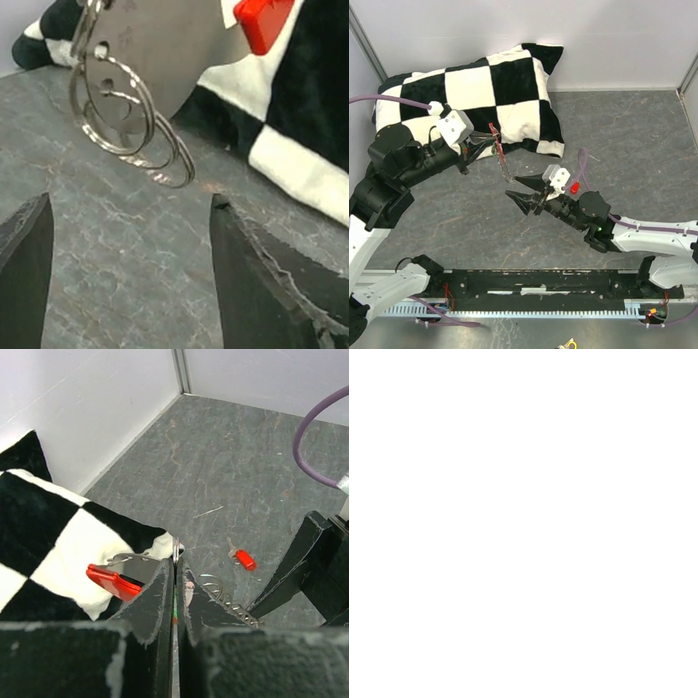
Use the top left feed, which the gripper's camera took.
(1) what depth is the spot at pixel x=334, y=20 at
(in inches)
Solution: 16.6 in
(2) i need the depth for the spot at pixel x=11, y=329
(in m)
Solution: 0.099 m
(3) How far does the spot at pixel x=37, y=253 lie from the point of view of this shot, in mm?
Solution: 122 mm
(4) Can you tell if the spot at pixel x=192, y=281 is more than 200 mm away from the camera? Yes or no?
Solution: Yes
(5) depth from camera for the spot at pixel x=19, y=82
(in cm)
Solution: 62.8 cm
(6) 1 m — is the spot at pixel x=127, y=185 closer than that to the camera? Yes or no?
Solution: Yes
